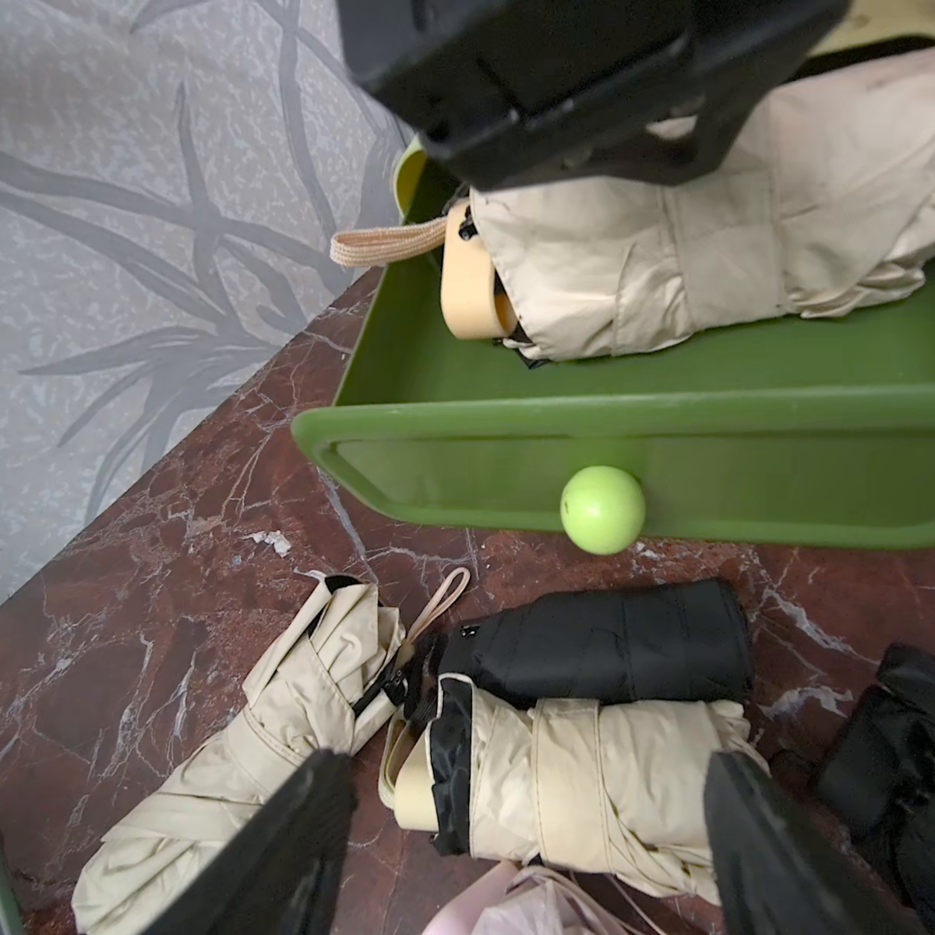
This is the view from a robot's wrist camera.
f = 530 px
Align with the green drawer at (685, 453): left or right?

Right.

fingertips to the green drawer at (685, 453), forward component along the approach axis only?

51 millimetres.

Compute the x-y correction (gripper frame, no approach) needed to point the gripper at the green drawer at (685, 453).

Right: 37 millimetres, then up: 36 millimetres.

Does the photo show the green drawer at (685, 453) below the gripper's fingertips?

No.

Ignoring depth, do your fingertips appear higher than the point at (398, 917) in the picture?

Yes.

